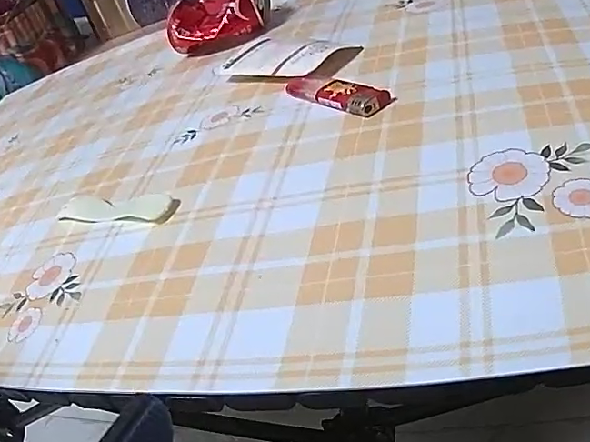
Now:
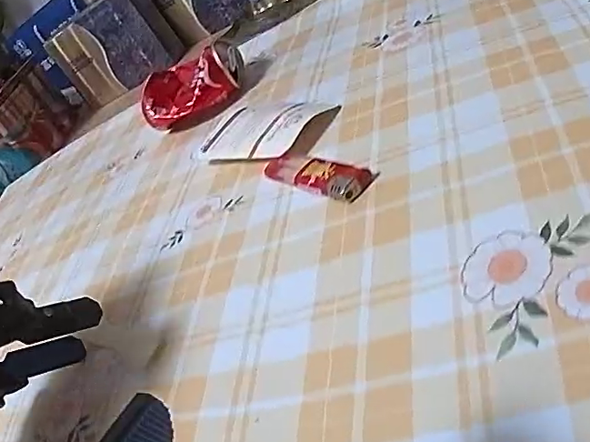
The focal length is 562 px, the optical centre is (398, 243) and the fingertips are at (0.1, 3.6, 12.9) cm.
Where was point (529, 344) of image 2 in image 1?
[526, 229]
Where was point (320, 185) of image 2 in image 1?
[340, 99]
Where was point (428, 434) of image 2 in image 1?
[428, 292]
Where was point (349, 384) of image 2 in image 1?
[354, 250]
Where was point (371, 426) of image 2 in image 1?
[373, 284]
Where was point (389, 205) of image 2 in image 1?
[403, 122]
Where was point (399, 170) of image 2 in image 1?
[415, 98]
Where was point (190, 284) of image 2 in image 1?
[200, 170]
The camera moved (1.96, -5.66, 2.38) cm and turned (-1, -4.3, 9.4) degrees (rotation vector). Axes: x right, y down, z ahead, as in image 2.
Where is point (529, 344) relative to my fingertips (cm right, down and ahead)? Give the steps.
Same point in image 1: (526, 229)
Lens distortion: small
Without the rotation = (526, 229) rotated by (1, 4.3, -9.4) degrees = (566, 194)
Shift in y = 194 − 344 = -150 px
Pixels from centre = 194 − 243 = -49 px
Depth = (focal length × move down − pixels from centre × move ahead) / shift = (562 × (-5.66) − (-49) × 2.38) / (-150) = (-3180.92 − (-116.62)) / (-150) = -3064.3 / (-150) = 20.4 cm
Right of the camera ≈ 4.9 cm
Down from the camera ≈ 3.8 cm
Offset = (right, down, depth) − fingertips = (4.9, 3.8, 20.4) − (0.1, 3.6, 12.9) = (4.8, 0.2, 7.5) cm
Would closing now pinch that exact spot? no
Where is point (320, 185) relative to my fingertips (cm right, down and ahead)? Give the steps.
Same point in image 1: (340, 99)
Lens distortion: small
Without the rotation = (340, 99) rotated by (1, 4.3, -9.4) degrees = (359, 97)
Shift in y = 97 − 185 = -88 px
Pixels from centre = 97 − 243 = -146 px
Depth = (focal length × move down − pixels from centre × move ahead) / shift = (562 × (-5.66) − (-146) × 2.38) / (-88) = (-3180.92 − (-347.48)) / (-88) = -2833.44 / (-88) = 32.2 cm
Right of the camera = (x − centre x) × depth / focal length = (320 − 398) × 32.2 / 562 = -4.5 cm
Down from the camera = (y − centre y) × depth / focal length = (185 − 243) × 32.2 / 562 = -3.3 cm
Offset = (right, down, depth) − fingertips = (-4.5, -3.3, 32.2) − (0.1, 3.6, 12.9) = (-4.6, -6.9, 19.3) cm
Would closing now pinch that exact spot? no
